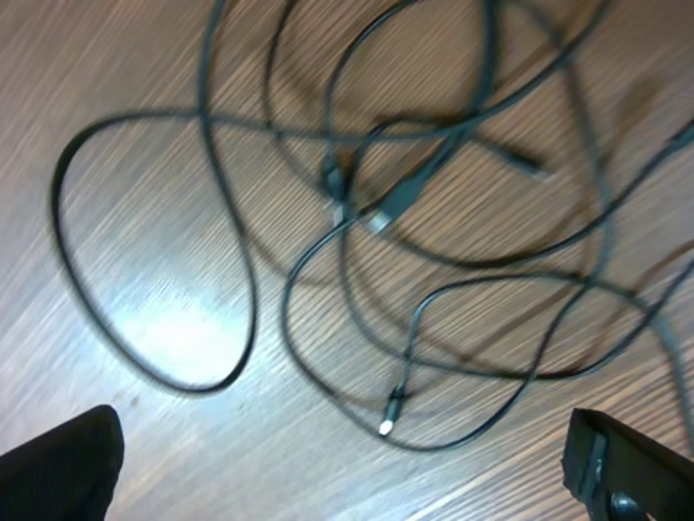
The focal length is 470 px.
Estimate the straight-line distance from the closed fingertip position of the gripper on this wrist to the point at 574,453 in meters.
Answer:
0.05

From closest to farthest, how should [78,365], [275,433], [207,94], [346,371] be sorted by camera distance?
[207,94] → [346,371] → [275,433] → [78,365]

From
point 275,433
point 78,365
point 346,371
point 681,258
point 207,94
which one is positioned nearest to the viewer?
point 681,258

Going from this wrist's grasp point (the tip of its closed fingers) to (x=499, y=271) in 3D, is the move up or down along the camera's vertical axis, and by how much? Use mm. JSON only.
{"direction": "up", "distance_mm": 29}

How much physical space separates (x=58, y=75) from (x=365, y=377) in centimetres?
25.3

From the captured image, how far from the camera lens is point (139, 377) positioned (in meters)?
0.32

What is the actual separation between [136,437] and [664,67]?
37.8 cm

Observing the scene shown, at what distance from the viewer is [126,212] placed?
28.6 cm

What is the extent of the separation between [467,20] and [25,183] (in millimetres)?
281

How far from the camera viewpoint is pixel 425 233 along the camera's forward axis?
24.6 centimetres

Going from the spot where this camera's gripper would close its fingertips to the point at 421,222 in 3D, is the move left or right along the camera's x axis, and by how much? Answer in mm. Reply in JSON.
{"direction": "right", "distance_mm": 38}

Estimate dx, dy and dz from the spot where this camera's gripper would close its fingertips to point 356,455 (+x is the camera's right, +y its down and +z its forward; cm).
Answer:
(0.5, 8.6, 19.5)

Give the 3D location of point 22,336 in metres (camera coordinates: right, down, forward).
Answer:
(-0.230, 0.054, 0.331)

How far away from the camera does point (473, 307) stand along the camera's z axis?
250 millimetres

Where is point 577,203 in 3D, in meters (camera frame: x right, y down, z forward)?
(0.112, -0.028, 0.225)

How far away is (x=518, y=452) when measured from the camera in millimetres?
264

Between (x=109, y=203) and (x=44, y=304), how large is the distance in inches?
3.73

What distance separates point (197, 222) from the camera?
0.906 ft

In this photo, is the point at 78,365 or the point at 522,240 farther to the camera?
the point at 78,365

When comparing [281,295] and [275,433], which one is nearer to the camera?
[281,295]

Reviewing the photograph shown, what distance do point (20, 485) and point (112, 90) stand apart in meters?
0.26

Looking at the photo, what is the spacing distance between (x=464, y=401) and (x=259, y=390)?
0.12m

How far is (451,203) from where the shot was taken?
0.785ft

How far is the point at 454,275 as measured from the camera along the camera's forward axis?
248mm

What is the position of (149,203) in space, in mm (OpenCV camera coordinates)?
(-118, -34, 281)

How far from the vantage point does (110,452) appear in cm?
9.1

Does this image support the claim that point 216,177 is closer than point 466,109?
No
